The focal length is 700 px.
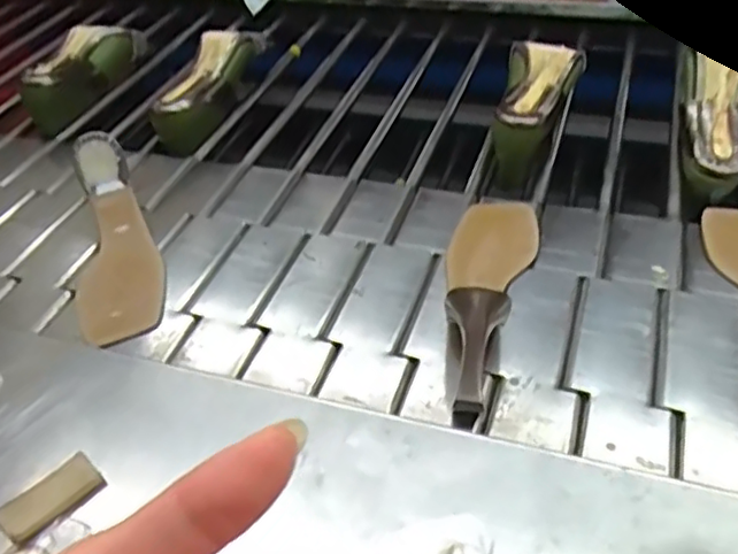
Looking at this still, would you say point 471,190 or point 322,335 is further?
point 471,190

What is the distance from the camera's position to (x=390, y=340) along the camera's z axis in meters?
0.57

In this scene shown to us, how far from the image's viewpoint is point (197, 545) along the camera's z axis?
0.16m

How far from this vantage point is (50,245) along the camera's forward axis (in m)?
0.71

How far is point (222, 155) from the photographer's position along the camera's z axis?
32.34 inches

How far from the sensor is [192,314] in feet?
2.01

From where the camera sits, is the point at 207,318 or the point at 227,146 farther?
the point at 227,146

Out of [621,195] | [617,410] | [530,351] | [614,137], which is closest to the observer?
[617,410]

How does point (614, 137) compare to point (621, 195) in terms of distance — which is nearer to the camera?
point (614, 137)

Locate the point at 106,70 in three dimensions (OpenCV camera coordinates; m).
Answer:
(-0.376, -0.295, 0.998)

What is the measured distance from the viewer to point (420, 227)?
68.0 centimetres

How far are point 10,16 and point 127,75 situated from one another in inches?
14.63

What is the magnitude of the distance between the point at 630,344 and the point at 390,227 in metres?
0.25

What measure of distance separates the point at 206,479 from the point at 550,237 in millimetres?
537

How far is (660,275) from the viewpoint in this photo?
59.9cm

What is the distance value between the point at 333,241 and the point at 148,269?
178 mm

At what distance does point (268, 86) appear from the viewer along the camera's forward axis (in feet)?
3.13

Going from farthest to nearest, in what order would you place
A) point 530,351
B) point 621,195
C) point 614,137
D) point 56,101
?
point 621,195, point 56,101, point 614,137, point 530,351

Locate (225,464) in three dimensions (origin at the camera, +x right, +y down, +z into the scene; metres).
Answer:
(-0.034, 0.045, 0.166)

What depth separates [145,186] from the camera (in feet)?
2.56

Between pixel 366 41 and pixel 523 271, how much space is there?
552 mm

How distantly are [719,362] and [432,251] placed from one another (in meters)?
0.26

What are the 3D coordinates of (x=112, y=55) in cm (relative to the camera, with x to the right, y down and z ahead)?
(-36.7, -31.7, 99.8)
